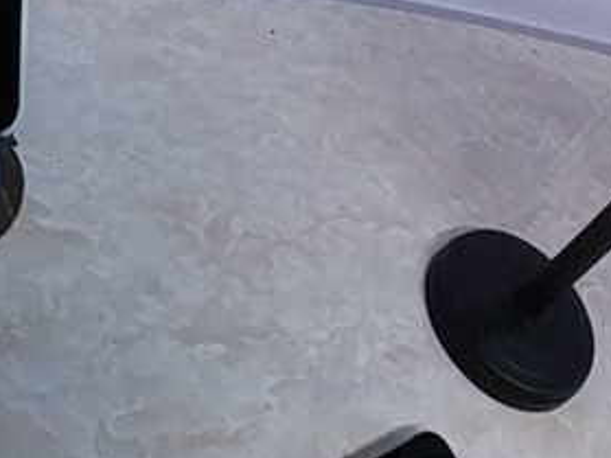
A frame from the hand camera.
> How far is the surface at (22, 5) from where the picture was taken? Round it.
The surface at (22, 5) sits about 11 inches away.
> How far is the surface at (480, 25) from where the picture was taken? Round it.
Roughly 27 inches from the viewpoint.
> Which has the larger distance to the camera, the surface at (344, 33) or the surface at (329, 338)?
the surface at (344, 33)
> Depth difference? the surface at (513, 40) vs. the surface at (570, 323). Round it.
That's about 9 inches.
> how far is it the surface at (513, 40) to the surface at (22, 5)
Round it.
Looks like 20 inches.
